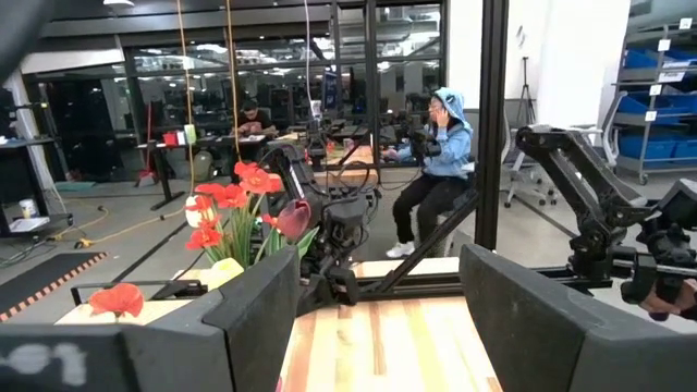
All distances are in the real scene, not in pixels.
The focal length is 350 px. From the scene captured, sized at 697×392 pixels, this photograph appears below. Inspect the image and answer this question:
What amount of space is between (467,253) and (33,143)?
14.401ft

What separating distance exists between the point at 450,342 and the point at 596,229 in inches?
15.38

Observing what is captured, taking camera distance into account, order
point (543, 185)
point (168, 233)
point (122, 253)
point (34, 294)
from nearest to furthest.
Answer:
1. point (34, 294)
2. point (122, 253)
3. point (168, 233)
4. point (543, 185)

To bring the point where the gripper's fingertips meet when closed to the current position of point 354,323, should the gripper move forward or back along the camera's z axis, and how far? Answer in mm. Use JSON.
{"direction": "forward", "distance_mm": 597}

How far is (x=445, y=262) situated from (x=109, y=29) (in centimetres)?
550.7

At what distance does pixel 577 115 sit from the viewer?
12.820ft

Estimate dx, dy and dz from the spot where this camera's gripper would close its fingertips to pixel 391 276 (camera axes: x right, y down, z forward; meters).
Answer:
(0.081, 0.152, 0.676)

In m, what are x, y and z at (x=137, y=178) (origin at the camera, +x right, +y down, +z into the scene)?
(-3.065, -0.307, 5.039)

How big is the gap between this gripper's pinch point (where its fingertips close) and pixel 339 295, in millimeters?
496

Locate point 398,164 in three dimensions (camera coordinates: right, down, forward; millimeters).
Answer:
(296, -216, 2216)

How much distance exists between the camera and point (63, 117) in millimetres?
4723

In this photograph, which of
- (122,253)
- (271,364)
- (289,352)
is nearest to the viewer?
(271,364)

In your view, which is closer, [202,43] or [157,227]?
[157,227]

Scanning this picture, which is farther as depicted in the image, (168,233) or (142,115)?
(142,115)

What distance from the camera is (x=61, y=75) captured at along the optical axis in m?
4.64

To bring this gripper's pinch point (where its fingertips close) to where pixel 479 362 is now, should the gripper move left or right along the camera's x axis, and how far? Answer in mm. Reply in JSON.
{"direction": "right", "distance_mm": 207}

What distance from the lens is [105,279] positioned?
2.69 meters

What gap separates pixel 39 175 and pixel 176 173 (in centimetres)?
145.9

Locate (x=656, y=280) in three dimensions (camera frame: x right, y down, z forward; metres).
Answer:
(0.506, 0.134, 0.577)

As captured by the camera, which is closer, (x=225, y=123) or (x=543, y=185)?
(x=543, y=185)

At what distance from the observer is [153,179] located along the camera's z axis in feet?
16.63

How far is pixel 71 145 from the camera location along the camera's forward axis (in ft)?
15.87

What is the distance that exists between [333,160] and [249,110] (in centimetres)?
281.2

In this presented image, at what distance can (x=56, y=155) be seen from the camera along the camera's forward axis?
4770mm

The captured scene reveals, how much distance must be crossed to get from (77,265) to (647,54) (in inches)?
241.99

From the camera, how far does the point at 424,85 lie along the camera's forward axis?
470.3 centimetres

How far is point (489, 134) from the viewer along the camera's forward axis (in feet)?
2.23
